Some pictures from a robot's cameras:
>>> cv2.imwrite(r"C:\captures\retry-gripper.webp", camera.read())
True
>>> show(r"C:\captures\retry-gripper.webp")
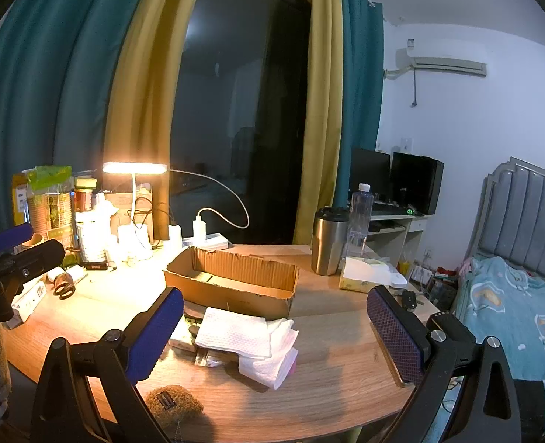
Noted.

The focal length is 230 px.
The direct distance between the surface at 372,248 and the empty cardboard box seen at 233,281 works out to 122.5 cm.
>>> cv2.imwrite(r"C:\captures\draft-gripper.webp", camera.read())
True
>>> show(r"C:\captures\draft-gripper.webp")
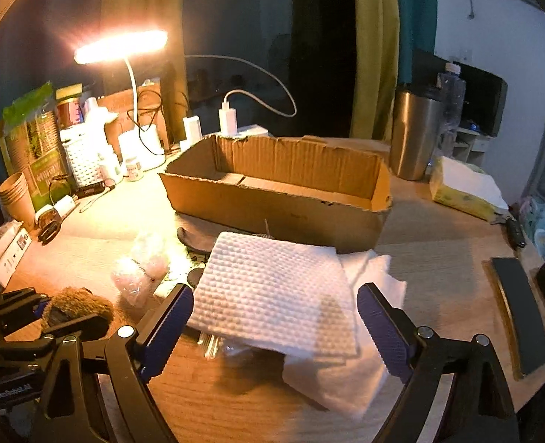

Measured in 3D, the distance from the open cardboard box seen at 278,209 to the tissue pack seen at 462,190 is 27.7 cm.
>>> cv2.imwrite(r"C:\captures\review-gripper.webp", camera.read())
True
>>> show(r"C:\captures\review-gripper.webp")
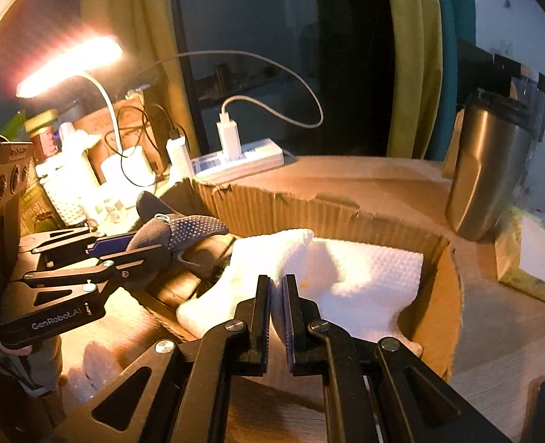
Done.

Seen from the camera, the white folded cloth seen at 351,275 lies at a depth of 14.4 cm.
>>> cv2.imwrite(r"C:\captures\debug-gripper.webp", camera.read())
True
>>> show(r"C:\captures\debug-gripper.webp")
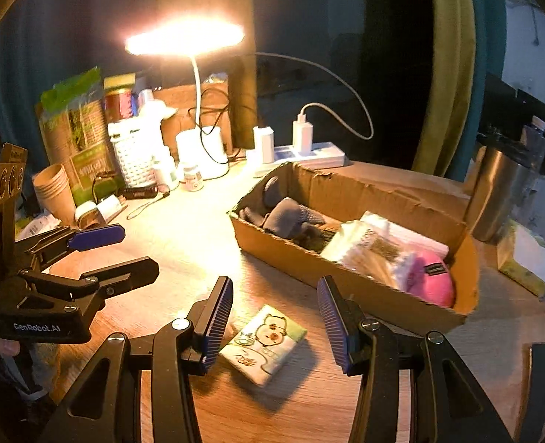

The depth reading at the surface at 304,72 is 59.3 cm.
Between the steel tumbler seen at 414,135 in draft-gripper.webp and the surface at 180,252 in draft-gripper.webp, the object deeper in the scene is the steel tumbler seen at 414,135 in draft-gripper.webp.
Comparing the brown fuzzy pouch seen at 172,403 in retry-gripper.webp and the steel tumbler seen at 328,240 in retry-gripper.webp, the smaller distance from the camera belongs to the brown fuzzy pouch.
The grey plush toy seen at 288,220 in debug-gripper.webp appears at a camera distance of 22.5 cm.
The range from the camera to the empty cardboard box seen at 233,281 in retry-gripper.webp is 50.7 cm.
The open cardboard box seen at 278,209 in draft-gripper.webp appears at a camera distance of 21.1 cm.
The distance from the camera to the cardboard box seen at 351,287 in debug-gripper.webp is 18.3 cm.
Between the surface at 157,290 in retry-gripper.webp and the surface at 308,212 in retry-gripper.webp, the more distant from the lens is the surface at 308,212 in retry-gripper.webp.
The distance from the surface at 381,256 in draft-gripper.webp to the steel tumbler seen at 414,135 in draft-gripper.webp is 24.5 cm.
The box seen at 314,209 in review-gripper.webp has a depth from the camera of 17.7 cm.
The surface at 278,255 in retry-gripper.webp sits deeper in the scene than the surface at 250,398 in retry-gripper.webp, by 43.2 cm.
